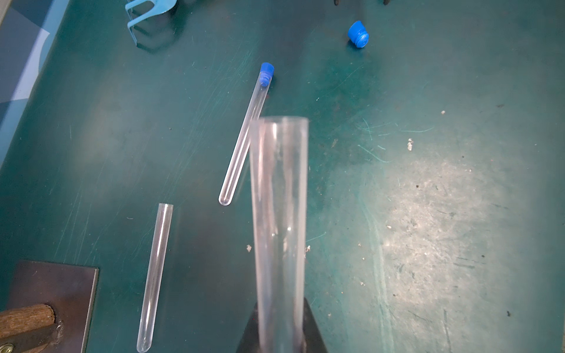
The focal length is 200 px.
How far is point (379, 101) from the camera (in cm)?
20.4
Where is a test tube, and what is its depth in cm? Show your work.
Location: (265, 74)
Endpoints: (223, 205), (269, 63)
Size in the image = sqrt((269 - 223)^2 + (205 - 63)^2) = 149 px
Physical size ≈ 15.8 cm
Distance = focal length * physical size / size in the image = 200 * 15.8 / 149 = 21.2 cm
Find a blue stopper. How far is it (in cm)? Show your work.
Location: (357, 34)
Endpoints: (351, 25), (365, 44)
Size in the image = sqrt((365 - 351)^2 + (44 - 25)^2) = 24 px
Physical size ≈ 2.5 cm
Distance = focal length * physical size / size in the image = 200 * 2.5 / 24 = 20.8 cm
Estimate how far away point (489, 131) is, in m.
0.179
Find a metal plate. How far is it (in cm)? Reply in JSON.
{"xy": [61, 286], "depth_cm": 24.4}
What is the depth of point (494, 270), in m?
0.163
